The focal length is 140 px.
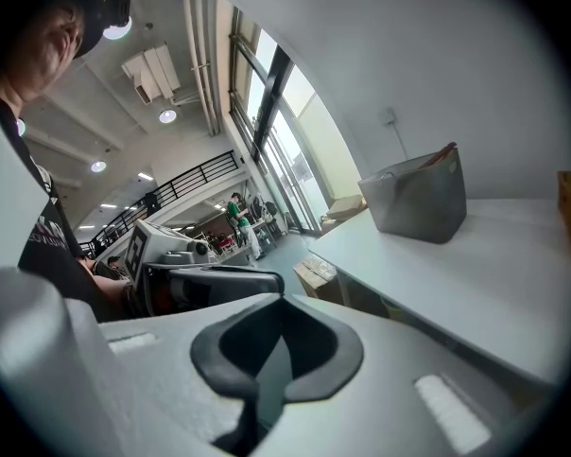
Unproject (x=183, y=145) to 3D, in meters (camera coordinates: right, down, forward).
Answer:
(-3.691, -2.997, 4.023)

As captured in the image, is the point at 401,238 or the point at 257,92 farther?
the point at 257,92

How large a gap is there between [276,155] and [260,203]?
6.215 feet

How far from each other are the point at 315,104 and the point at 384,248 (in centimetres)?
182.4

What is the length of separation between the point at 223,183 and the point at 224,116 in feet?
7.488

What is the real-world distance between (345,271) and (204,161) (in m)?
5.567

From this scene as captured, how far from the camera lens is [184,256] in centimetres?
13.7

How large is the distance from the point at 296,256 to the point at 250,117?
138.78 inches

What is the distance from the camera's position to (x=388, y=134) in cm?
67.0

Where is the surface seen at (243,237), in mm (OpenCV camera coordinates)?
(-1019, 211, 3369)

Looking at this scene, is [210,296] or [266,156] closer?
[210,296]

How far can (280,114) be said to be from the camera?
1960 mm

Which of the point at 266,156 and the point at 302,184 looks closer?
the point at 302,184

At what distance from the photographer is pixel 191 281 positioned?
4.12 inches

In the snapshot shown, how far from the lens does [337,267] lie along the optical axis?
1.782 feet

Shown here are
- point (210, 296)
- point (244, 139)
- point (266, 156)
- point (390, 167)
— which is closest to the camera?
point (210, 296)

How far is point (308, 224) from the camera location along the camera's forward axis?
318.3cm

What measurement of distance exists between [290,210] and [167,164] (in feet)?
15.819

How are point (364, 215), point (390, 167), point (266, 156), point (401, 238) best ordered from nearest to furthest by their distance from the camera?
point (401, 238) → point (390, 167) → point (364, 215) → point (266, 156)

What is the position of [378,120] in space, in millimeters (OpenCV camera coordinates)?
(589, -668, 664)

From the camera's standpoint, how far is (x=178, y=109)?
3289 millimetres

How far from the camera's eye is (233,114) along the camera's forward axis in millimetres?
3669

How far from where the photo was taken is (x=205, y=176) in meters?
4.467
